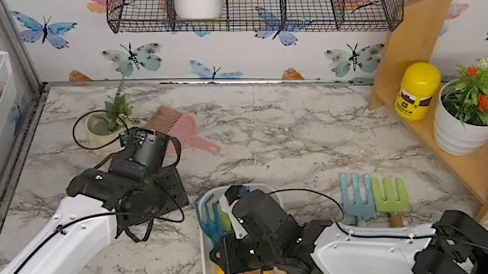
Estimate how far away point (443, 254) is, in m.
0.545
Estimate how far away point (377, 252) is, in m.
0.597
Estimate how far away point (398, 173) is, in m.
1.066
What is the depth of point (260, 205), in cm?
71.8
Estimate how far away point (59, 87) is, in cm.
124.5
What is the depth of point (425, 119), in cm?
105.8
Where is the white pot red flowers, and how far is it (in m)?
(472, 104), 0.885 m
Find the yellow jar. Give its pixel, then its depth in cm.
(421, 80), 99.5 cm
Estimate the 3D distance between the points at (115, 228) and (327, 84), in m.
0.821
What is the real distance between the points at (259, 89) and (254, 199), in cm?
53.7
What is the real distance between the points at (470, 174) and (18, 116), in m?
1.049
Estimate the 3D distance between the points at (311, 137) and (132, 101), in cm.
44.4
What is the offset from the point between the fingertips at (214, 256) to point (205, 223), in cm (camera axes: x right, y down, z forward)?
-1.8, -5.7, 1.5
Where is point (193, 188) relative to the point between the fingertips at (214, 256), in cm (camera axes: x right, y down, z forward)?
-5.2, -10.9, 14.1
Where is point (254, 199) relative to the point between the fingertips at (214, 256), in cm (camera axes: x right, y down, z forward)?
7.1, -12.7, -16.1
